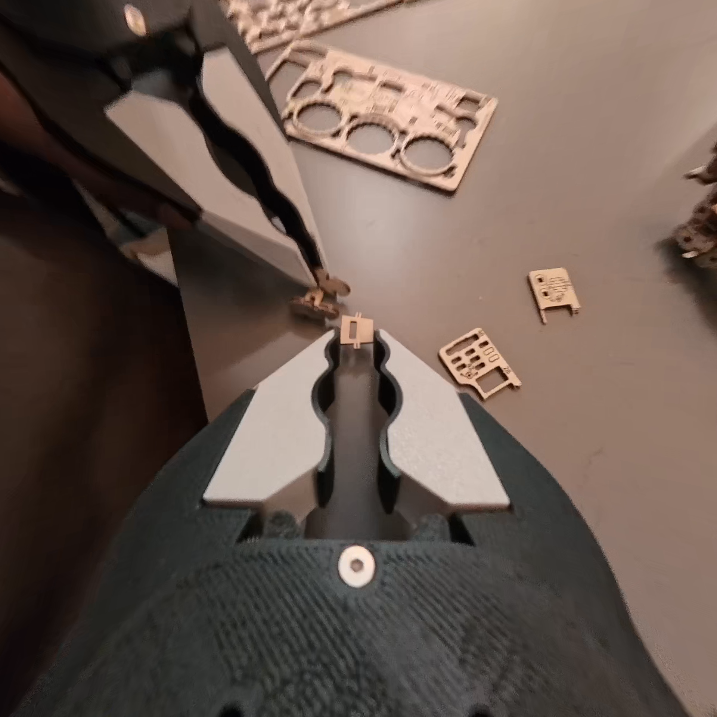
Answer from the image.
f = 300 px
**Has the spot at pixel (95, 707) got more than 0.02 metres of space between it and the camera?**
Yes.

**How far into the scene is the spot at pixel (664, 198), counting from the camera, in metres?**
0.194 metres from the camera.

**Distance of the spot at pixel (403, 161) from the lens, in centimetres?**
Approximately 20.3 centimetres.

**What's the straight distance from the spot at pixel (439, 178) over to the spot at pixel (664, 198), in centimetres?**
Straight line: 14.6 centimetres.

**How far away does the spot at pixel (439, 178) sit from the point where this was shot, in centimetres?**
Depth: 19.6 centimetres.

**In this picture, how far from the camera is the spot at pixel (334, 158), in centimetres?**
About 20.7 centimetres from the camera.

